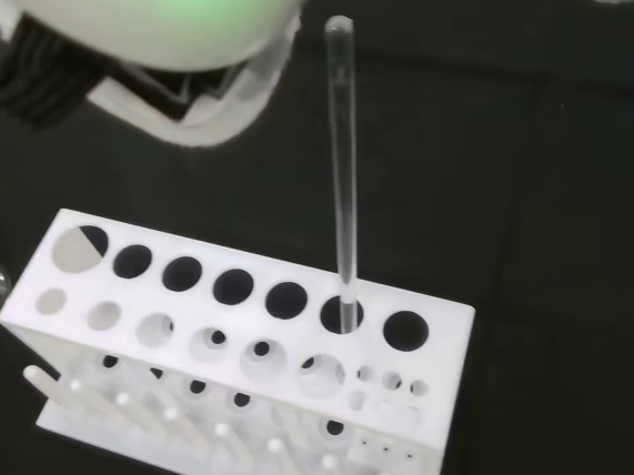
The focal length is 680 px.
Prompt: I need to know if pixel (495, 332) is closer than 40 in to the camera.
[A] No
[B] Yes
Response: [B]

Prompt: If I drew a straight line from pixel (68, 428) to the white test tube rack at pixel (234, 347), how long would it be?
[A] 1 in
[B] 4 in
[C] 2 in
[D] 6 in
Response: [D]

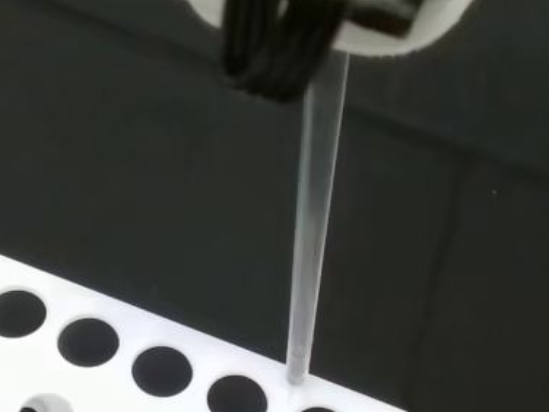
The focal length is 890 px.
Prompt: I need to know if pixel (495, 162) is closer than 10 in to the camera.
[A] Yes
[B] No
Response: [B]

Prompt: If I drew a straight line from pixel (98, 211) to pixel (459, 57), how long would it be?
[A] 3 in
[B] 11 in
[C] 6 in
[D] 20 in
Response: [B]

